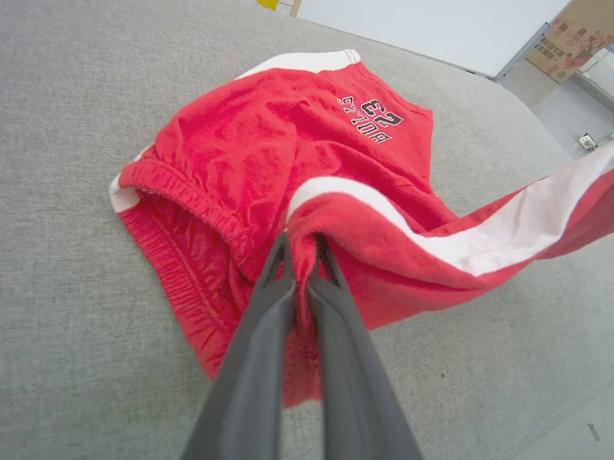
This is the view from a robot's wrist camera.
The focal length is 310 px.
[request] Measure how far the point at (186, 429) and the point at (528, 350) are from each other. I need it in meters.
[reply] 0.262
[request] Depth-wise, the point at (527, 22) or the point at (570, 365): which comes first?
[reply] point at (570, 365)
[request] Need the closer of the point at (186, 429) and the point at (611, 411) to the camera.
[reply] point at (186, 429)
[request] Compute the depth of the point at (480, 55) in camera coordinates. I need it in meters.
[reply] 1.340
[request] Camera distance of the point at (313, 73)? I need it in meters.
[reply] 0.271
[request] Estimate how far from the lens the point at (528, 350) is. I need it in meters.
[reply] 0.259
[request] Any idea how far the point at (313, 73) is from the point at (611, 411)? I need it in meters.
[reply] 0.406
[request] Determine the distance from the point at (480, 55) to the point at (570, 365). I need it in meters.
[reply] 1.473
